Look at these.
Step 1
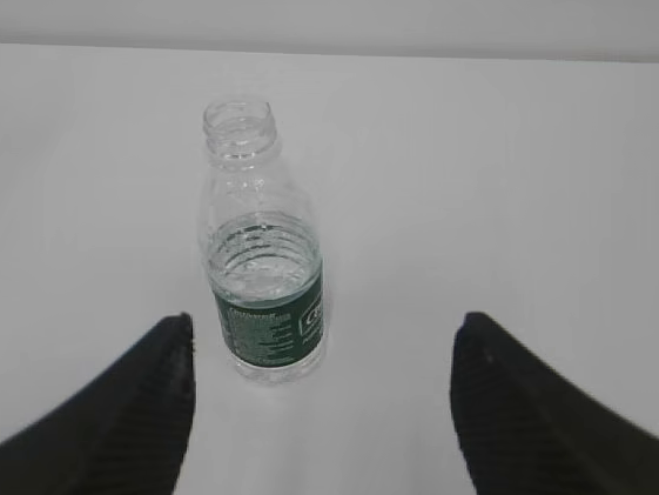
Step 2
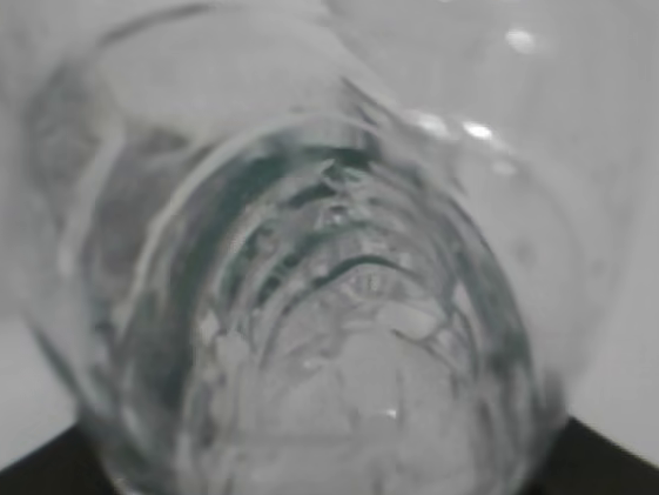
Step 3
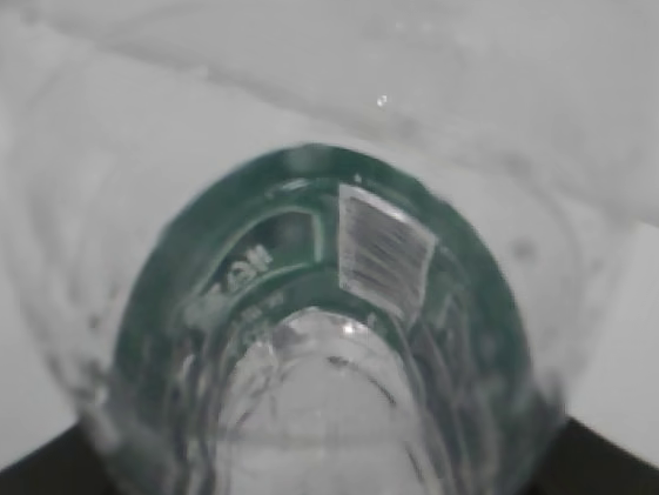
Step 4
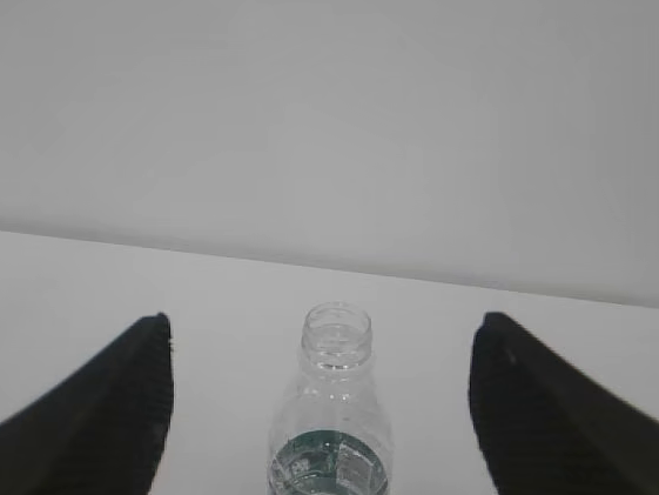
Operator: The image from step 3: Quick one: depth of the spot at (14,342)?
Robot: Somewhere near 0.305 meters.
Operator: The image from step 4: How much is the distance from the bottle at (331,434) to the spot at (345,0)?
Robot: About 0.343 meters apart.
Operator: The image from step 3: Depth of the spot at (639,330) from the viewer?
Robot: Somewhere near 0.349 meters.
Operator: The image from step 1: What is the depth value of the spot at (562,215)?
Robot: Roughly 0.424 meters from the viewpoint.
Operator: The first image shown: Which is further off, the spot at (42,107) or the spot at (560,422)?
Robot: The spot at (42,107), it's more distant.
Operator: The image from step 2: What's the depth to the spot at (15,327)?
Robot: Approximately 0.259 meters.
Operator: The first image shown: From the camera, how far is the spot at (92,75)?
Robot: The camera is 0.556 meters from the spot at (92,75).
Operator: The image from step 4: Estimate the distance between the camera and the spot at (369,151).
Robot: Looks like 0.527 meters.
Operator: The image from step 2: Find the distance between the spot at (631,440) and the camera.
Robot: About 0.403 meters from the camera.
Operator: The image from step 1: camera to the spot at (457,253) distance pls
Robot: Depth: 0.403 meters.
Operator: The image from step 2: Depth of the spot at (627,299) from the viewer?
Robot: 0.390 meters.
